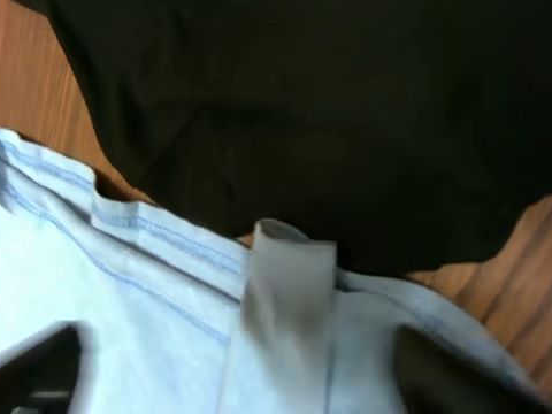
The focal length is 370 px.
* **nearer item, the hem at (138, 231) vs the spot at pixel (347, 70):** The spot at pixel (347, 70)
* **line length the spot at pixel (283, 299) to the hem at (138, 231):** 3 inches
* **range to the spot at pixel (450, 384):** 3 inches
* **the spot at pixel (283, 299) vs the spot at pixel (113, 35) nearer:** The spot at pixel (283, 299)
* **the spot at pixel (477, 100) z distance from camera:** 4 inches
